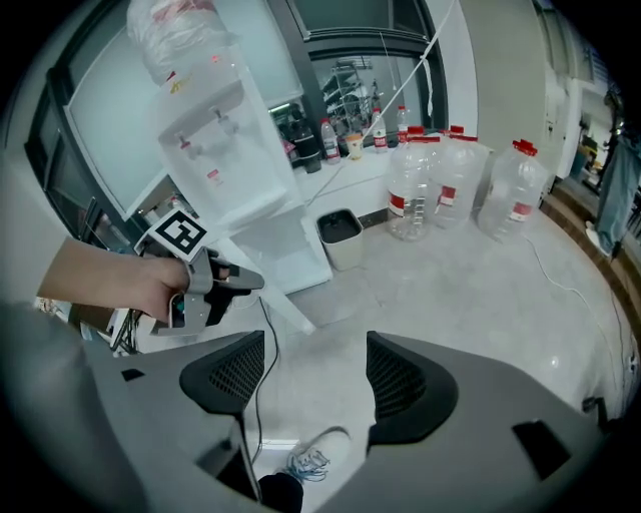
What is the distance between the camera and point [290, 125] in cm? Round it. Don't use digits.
fifty-four centimetres
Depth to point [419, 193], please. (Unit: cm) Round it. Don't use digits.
fifty-three centimetres
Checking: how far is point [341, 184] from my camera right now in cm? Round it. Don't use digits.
sixty-nine centimetres
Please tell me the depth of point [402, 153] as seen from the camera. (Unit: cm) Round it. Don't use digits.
forty-nine centimetres
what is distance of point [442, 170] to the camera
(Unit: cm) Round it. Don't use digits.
forty-seven centimetres
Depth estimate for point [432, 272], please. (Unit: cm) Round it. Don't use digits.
fifty-seven centimetres
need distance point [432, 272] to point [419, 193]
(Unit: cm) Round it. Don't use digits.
thirty-three centimetres
